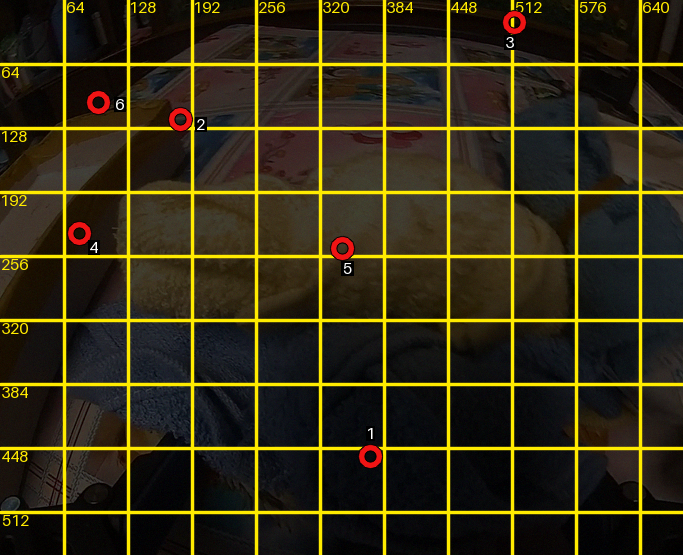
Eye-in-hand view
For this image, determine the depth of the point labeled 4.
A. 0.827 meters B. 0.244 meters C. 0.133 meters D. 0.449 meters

C

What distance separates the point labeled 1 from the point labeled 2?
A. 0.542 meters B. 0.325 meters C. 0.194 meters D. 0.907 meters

B

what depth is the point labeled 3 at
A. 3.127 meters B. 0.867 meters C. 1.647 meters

B

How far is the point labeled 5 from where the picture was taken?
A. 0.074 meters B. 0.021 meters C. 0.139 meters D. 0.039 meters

A

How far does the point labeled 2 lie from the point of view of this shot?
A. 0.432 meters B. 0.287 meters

B

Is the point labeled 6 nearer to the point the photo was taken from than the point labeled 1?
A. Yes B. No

B

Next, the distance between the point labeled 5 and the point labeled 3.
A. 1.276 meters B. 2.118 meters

A

